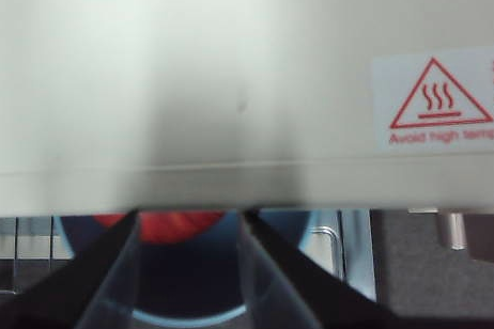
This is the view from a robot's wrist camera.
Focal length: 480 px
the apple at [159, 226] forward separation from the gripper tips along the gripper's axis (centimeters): 8
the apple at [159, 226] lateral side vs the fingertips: left
